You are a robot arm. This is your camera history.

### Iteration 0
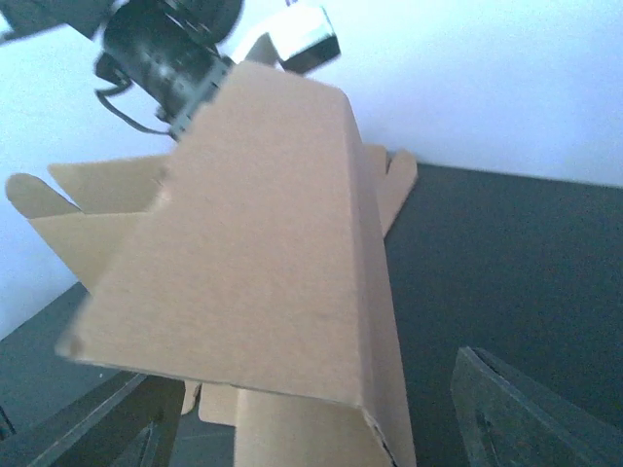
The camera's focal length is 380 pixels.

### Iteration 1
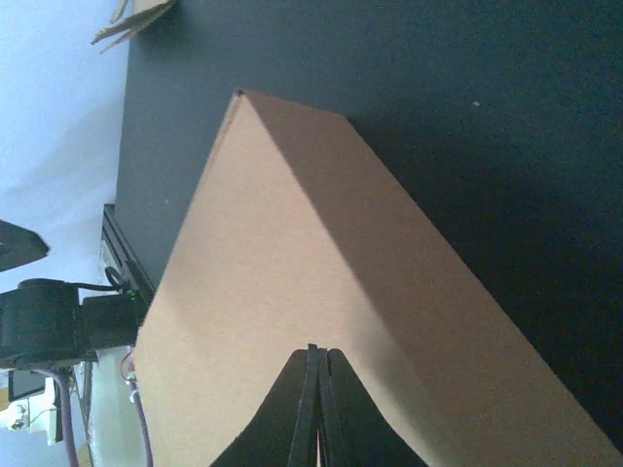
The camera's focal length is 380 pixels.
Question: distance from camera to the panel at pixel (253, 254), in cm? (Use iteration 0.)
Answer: 10.2 cm


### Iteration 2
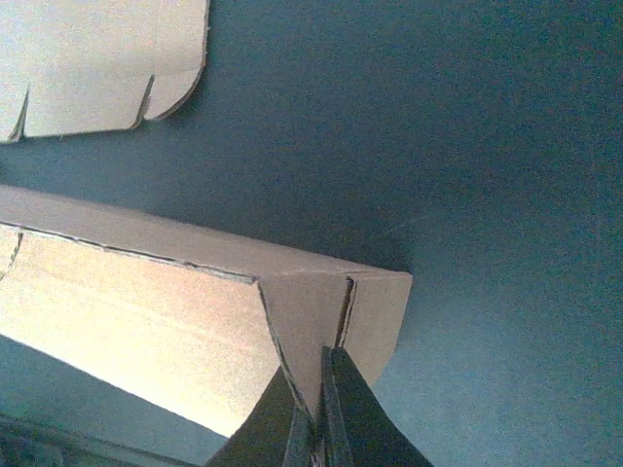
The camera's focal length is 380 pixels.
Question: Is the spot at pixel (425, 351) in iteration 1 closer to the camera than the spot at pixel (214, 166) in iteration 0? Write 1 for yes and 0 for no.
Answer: 1


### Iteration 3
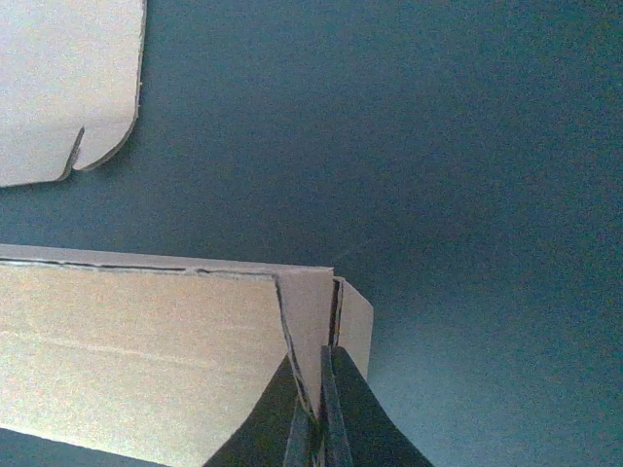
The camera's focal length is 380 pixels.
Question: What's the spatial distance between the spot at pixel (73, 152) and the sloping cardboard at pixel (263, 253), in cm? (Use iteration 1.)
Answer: 64.0 cm

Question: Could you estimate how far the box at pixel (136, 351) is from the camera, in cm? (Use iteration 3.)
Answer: 18.6 cm

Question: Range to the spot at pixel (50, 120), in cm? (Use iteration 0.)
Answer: 68.6 cm

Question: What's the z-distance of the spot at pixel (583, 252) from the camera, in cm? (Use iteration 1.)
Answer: 11.4 cm

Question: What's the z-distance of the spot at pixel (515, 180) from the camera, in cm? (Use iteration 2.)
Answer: 26.4 cm

